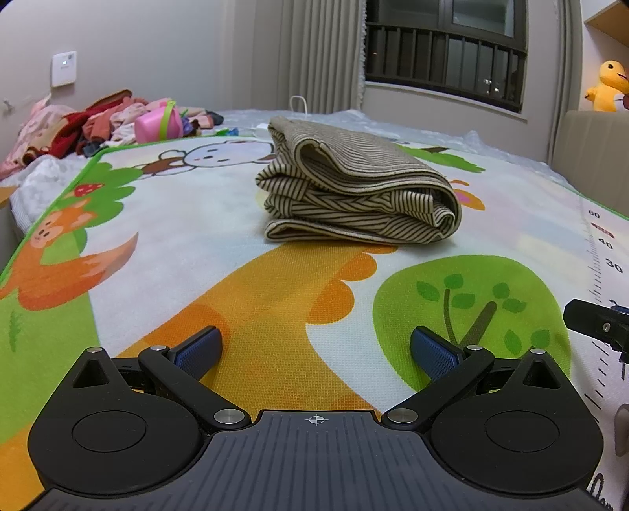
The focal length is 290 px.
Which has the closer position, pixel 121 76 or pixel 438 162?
pixel 438 162

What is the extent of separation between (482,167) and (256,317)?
605 millimetres

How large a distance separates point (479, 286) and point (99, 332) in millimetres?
248

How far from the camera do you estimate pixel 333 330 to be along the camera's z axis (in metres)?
0.149

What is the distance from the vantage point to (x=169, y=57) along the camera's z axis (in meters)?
1.158

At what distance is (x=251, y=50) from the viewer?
1.639m

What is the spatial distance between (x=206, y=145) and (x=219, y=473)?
582 millimetres

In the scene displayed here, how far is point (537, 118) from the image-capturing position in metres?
1.430

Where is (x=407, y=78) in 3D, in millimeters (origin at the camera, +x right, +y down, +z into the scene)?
(709, -1396, 1848)

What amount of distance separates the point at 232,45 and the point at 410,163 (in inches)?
76.20

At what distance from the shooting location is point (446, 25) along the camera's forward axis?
4.875 ft

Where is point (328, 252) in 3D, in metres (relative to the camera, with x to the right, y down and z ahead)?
(0.009, -0.006, 0.208)

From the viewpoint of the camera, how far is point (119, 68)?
0.935 meters

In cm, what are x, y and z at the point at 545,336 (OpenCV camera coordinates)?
(14.6, 4.8, 13.8)

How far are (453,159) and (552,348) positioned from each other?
1.791 ft

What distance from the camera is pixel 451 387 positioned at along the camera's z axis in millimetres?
70

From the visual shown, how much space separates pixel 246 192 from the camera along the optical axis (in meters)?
0.299

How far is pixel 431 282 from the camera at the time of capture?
186mm

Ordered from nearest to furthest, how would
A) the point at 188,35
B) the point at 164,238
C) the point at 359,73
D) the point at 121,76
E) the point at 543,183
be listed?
the point at 164,238
the point at 543,183
the point at 121,76
the point at 188,35
the point at 359,73

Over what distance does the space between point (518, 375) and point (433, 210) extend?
0.515ft

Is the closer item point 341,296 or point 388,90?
point 341,296

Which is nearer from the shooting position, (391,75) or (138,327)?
(138,327)

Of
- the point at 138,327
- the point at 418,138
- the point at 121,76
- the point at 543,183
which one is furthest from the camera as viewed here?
the point at 121,76
